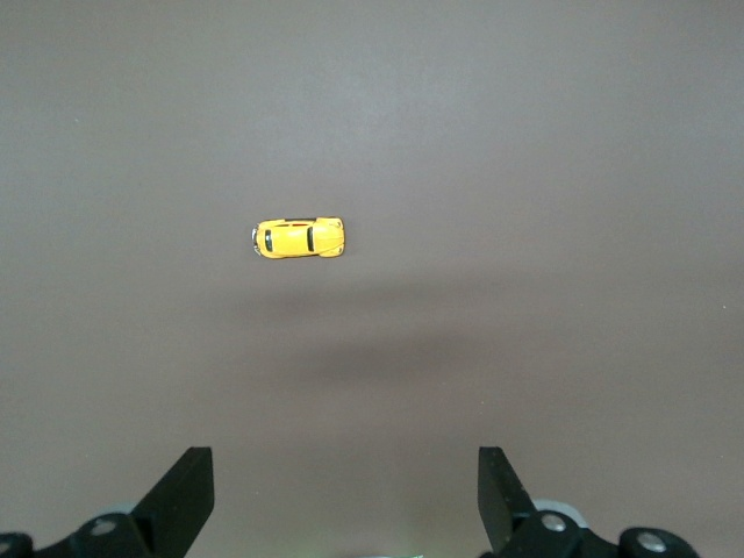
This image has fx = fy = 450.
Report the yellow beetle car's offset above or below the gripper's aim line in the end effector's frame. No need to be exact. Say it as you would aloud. Up: three inches
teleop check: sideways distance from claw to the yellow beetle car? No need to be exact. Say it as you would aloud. Left: four inches
